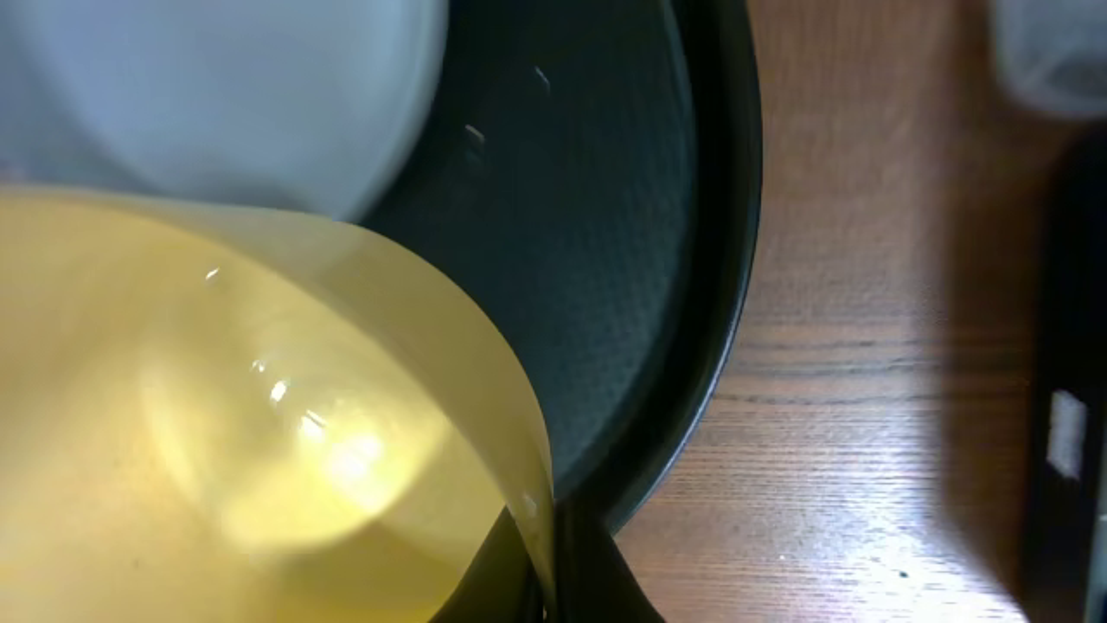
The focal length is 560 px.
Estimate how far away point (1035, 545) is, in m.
0.180
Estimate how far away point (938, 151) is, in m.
0.170
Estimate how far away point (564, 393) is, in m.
0.205
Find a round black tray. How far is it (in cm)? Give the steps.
Location: (575, 198)
Opposite edges: (412, 159), (744, 292)
Size in pixels = sqrt((744 - 412)^2 + (292 - 159)^2) = 358 px
Real size ≈ 12.0 cm
Distance = focal length * real size / size in pixels = 560 * 12.0 / 358 = 18.8 cm
